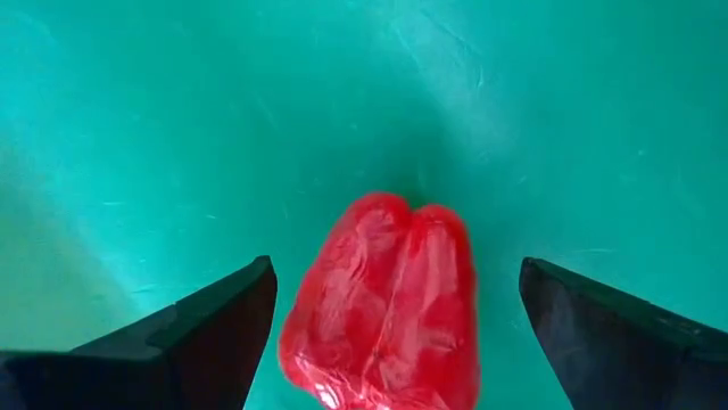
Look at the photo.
gripper move to the red pepper near (385,309) (L/R, U/D, F/B): 0.5 cm left, 1.0 cm down, 0.4 cm back
